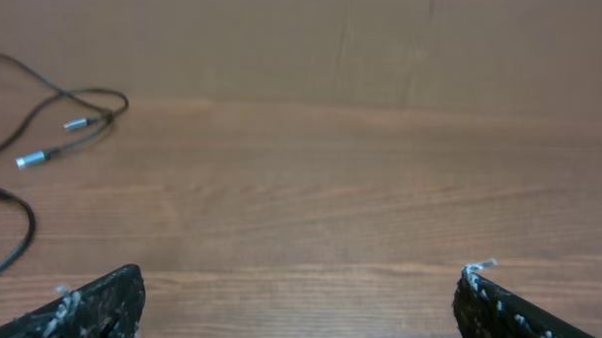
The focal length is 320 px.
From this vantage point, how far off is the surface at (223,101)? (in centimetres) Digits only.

57.4

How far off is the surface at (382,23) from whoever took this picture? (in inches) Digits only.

21.6

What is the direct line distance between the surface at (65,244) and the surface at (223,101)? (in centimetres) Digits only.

34.7

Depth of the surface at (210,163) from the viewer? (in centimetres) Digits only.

41.9

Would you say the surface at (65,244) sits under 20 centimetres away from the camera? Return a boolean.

false

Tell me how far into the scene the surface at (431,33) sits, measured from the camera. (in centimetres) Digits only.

56.7

